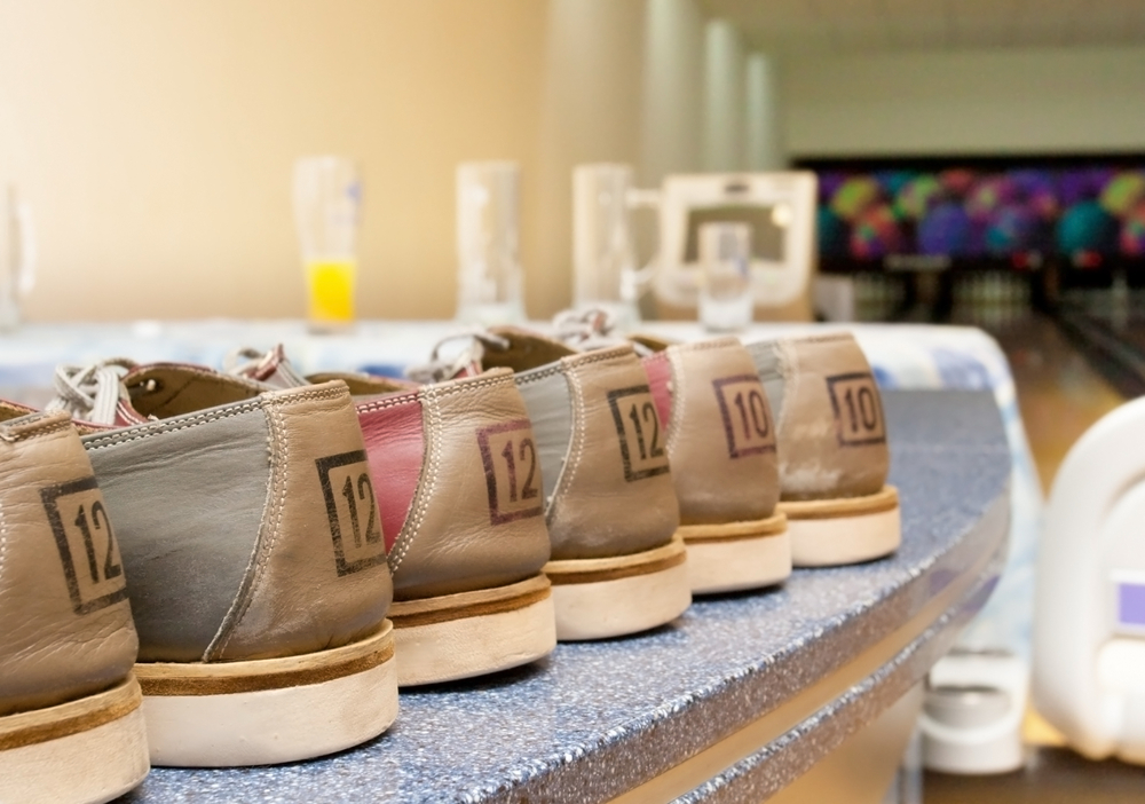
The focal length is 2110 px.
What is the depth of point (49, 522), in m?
0.555
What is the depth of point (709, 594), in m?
0.709
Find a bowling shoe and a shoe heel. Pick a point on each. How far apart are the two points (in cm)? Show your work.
Bowling shoe: pixel (241, 560), depth ≈ 58.2 cm
Shoe heel: pixel (270, 704), depth ≈ 58.0 cm
Difference in the image plane ≈ 4.1 cm
Depth difference = 58.2 - 58.0 = 0.2 cm
Distance = √(difference in the image plane² + depth difference²) = √(4.1² + 0.2²) = 4.1 cm
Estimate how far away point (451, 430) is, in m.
0.626
